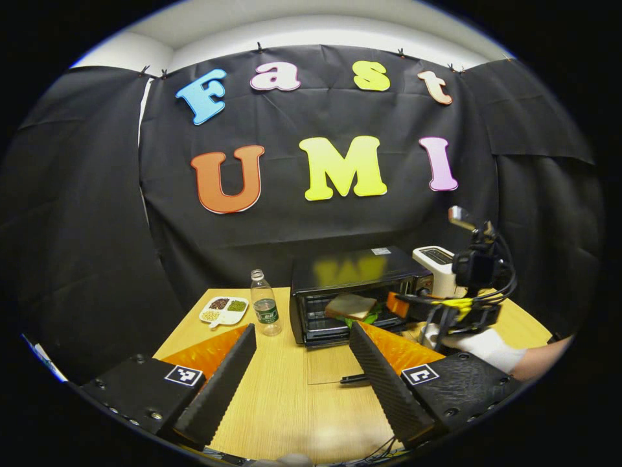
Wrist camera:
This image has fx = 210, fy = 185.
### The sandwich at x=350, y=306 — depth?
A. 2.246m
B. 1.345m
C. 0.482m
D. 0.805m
C

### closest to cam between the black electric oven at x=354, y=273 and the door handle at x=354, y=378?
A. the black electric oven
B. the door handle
B

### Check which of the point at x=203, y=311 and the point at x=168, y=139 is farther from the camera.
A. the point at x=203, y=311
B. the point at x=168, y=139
B

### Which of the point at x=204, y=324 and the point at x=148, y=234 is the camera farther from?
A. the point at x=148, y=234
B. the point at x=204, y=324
A

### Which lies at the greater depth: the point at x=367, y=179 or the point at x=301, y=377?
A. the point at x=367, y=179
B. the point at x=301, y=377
A

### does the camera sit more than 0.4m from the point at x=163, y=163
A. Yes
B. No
A

